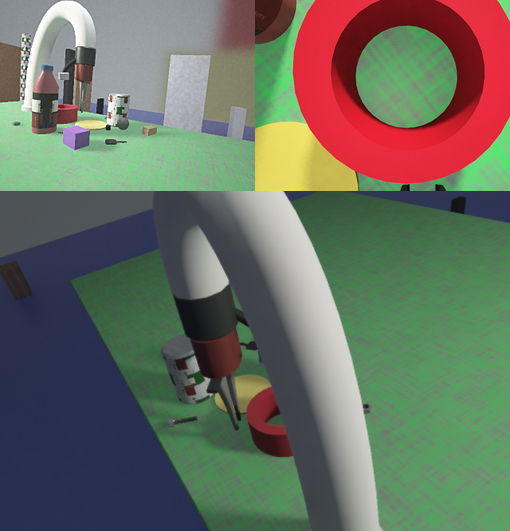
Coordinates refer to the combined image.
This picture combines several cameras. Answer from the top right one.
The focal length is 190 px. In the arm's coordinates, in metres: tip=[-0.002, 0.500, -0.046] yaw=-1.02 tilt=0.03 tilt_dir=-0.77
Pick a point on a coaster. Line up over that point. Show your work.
Coaster: at (288, 168)
Spot straight below the gripper: (419, 170)
Offset right in the picture ≈ -0.098 m
Offset up in the picture ≈ 0.004 m
Picture right, in the arm's axes = (cos(yaw), sin(yaw)) = (cos(-1.02), sin(-1.02)) = (0.523, -0.852)
Picture up, in the arm's axes = (-sin(yaw), cos(yaw)) = (0.852, 0.523)
Move = offset right · picture right + offset up · picture up = -0.098 · (0.523, -0.852) + 0.004 · (0.852, 0.523) = (-0.048, 0.086) m
New position = tip + move = (-0.002, 0.500) + (-0.048, 0.086) = (-0.050, 0.586) m
Distance to move = √((-0.048)² + 0.086²) = 0.098 m
Lined up to begin with (within 0.02 m)? 0.098 ≥ 0.02, so no
